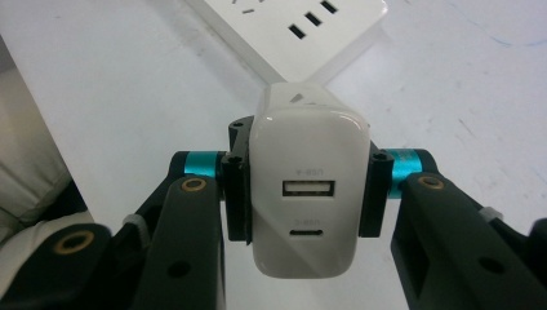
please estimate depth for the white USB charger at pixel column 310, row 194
0.086 m

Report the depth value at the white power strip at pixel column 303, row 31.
0.178 m

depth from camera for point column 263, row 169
0.083 m

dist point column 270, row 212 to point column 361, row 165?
0.031 m

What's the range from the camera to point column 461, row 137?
0.186 m

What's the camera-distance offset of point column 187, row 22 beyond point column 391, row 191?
0.130 m

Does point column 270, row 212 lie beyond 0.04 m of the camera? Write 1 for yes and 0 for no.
1

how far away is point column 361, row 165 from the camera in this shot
0.082 m

